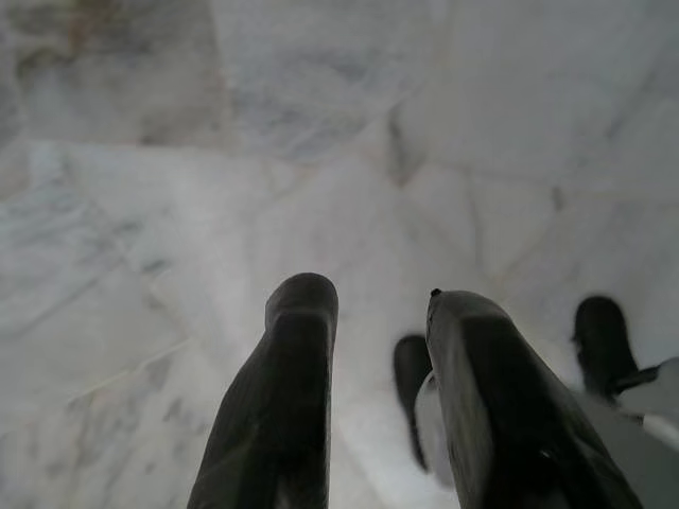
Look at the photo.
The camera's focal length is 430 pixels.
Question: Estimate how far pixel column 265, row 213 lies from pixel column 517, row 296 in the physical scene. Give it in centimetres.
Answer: Approximately 37.9 cm.

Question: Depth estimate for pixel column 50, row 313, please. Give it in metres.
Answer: Somewhere near 0.634 m.

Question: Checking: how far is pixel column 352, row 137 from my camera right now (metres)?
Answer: The camera is 0.615 m from pixel column 352, row 137.

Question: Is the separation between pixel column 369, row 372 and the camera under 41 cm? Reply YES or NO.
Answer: NO

